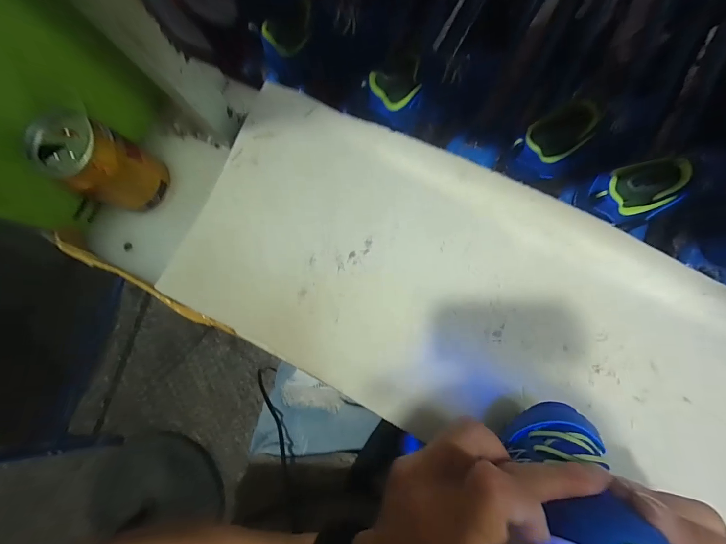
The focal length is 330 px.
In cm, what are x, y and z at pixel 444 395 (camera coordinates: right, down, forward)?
(7.1, 10.8, 28.8)

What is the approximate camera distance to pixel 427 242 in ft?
1.006

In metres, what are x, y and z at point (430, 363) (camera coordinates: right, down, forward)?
(0.060, 0.082, 0.295)

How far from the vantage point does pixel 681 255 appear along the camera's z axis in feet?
1.194

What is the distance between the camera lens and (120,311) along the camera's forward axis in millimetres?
1115

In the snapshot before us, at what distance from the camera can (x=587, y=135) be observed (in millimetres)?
313

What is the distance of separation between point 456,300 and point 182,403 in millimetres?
1099

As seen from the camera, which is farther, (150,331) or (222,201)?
(150,331)

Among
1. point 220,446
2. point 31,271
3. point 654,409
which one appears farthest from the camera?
point 220,446

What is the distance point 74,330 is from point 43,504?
0.473 m

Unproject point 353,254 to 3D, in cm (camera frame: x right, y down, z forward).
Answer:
(-0.9, -1.6, 31.3)

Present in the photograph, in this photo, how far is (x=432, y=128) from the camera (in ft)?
1.202

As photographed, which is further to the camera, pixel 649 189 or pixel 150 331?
pixel 150 331

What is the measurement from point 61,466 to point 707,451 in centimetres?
139.0

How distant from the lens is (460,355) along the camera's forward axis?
0.972 feet

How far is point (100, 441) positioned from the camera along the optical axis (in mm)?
1026

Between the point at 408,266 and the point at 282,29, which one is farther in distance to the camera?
the point at 282,29

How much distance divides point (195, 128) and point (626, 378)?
1.599 ft

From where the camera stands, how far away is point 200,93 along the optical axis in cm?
29.1

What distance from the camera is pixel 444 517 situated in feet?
0.494

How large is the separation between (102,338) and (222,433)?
19.73 inches

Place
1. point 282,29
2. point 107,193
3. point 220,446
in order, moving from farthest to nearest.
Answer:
point 220,446 > point 282,29 > point 107,193

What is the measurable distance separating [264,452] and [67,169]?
13.84 inches
